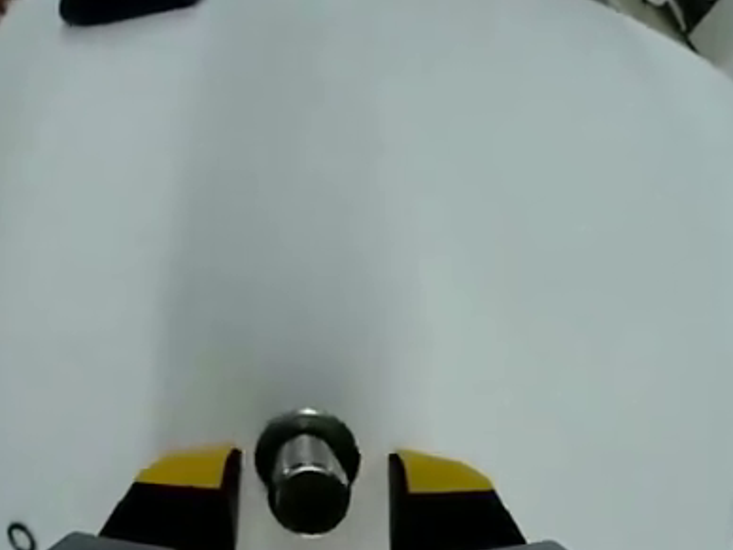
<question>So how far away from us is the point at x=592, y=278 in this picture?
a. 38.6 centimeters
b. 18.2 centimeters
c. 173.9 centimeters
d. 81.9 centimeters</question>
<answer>b</answer>
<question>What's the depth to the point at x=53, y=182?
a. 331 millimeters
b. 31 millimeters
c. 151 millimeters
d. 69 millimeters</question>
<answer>c</answer>
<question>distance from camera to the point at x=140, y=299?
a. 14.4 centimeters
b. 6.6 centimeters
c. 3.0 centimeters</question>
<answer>a</answer>
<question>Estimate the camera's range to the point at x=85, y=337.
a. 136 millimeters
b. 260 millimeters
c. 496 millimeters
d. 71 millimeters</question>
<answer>a</answer>
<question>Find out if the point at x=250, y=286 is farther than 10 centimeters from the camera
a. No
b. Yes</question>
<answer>b</answer>
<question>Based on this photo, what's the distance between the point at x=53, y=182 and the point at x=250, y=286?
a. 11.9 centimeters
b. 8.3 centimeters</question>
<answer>a</answer>
